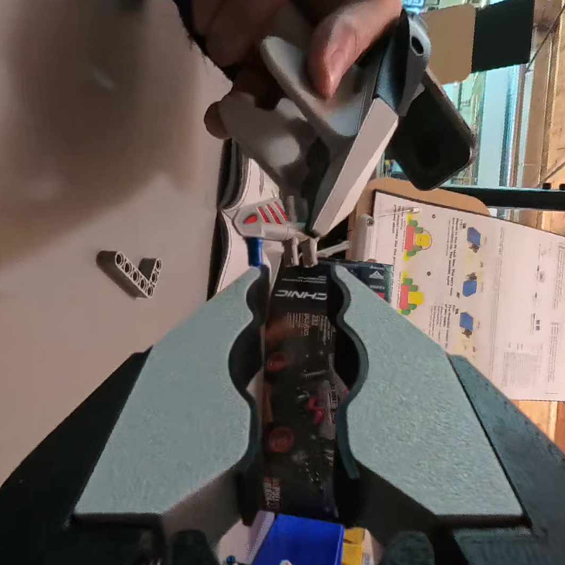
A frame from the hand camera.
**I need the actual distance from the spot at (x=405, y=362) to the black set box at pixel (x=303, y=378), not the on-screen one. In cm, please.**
41.7

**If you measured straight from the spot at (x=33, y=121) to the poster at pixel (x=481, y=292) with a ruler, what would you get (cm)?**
64.4

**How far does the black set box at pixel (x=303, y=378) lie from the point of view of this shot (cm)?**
49.5

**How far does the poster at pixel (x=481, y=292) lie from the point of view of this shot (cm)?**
66.0

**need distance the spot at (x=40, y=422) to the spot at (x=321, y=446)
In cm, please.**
38.5

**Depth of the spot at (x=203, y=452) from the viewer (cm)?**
7.1

